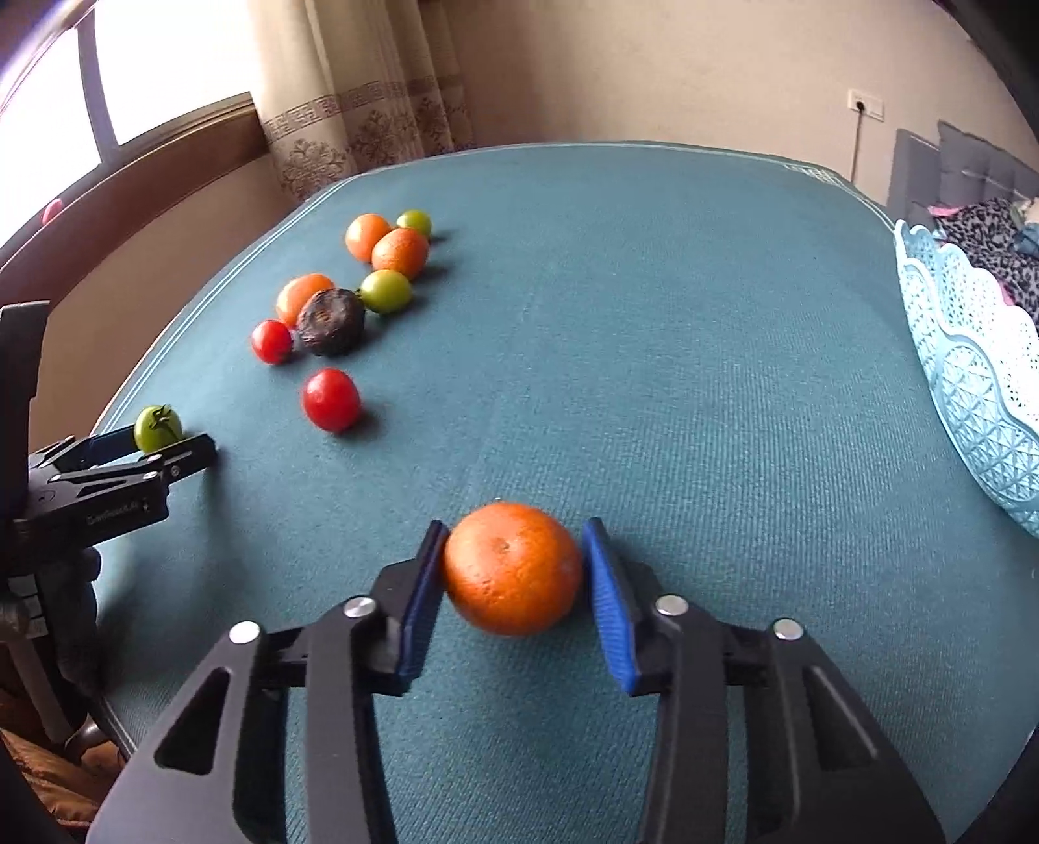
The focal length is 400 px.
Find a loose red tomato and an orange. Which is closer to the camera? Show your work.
Loose red tomato: at (332, 400), depth: about 16.2 cm
Orange: at (513, 569), depth: about 9.6 cm
Depths: 9.6 < 16.2
Closer: orange
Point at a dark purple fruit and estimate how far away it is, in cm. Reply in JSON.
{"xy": [328, 322], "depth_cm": 20.3}
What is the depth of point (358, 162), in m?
0.694
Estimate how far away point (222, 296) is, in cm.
31.7
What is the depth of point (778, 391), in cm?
14.9
